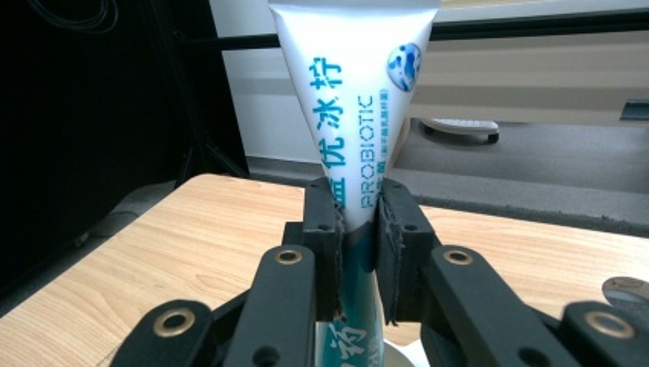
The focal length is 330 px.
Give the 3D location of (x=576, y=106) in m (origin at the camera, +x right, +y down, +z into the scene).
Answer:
(0.850, -0.259, 1.111)

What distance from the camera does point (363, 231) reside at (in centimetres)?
9.2

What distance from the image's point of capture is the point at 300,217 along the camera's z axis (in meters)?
0.417

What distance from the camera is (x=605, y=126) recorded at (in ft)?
3.653

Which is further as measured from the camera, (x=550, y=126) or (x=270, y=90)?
(x=550, y=126)

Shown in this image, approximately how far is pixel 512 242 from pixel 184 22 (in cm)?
126.8

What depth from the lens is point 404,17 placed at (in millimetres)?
75

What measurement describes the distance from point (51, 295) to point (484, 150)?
176.3cm

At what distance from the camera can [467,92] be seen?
1.221 meters

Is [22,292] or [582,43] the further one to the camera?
[22,292]

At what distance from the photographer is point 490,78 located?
3.826ft

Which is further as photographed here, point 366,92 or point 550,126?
point 550,126

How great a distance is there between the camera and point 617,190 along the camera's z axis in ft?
4.297

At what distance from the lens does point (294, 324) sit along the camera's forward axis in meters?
0.052

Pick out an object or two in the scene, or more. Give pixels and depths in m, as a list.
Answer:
- toothpaste tube (352, 98): 0.079 m

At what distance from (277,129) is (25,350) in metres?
1.351

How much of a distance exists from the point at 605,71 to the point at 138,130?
164.2 centimetres

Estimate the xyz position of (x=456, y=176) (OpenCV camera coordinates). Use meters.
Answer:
(0.607, -0.030, 1.517)
